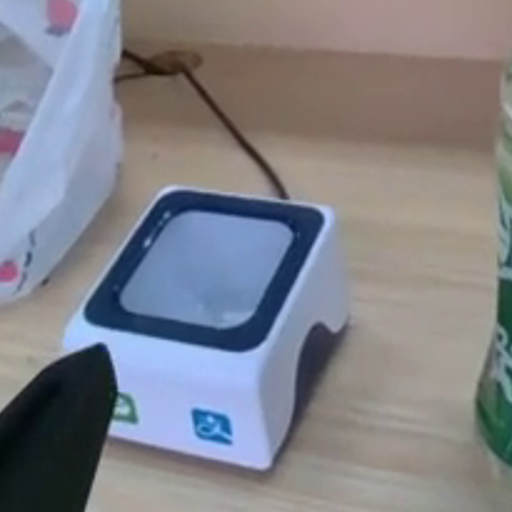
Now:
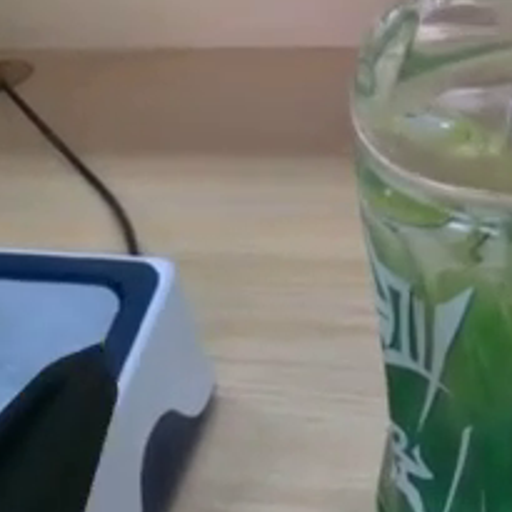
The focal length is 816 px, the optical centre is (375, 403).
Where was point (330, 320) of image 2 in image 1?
[444, 275]
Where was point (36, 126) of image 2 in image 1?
[207, 105]
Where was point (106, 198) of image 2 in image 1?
[263, 168]
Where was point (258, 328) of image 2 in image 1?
[385, 276]
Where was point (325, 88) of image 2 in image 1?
[452, 89]
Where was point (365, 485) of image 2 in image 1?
[464, 396]
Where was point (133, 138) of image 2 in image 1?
[288, 119]
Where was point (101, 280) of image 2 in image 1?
[279, 219]
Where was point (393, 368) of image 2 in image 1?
[504, 281]
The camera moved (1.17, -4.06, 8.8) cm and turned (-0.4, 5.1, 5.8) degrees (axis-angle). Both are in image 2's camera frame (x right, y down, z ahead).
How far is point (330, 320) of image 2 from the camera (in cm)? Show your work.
Same point in image 1: (444, 275)
Lens distortion: small
Corrected for the turn = (444, 275) rotated by (0.4, -5.1, -5.8) degrees = (358, 267)
Shift in y = 267 - 320 = -53 px
Pixels from centre = 267 - 403 = -136 px
Depth = (focal length * move down - pixels from centre * move ahead) / shift = (816 * (-4.06) - (-136) * 8.8) / (-53) = (-3312.96 - (-1196.8)) / (-53) = -2116.16 / (-53) = 39.9 cm
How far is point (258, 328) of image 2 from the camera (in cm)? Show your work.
Same point in image 1: (385, 276)
Lens distortion: small
Corrected for the turn = (385, 276) rotated by (0.4, -5.1, -5.8) degrees = (299, 273)
Shift in y = 273 - 328 = -55 px
Pixels from centre = 273 - 403 = -130 px
Depth = (focal length * move down - pixels from centre * move ahead) / shift = (816 * (-4.06) - (-130) * 8.8) / (-55) = (-3312.96 - (-1144)) / (-55) = -2168.96 / (-55) = 39.4 cm
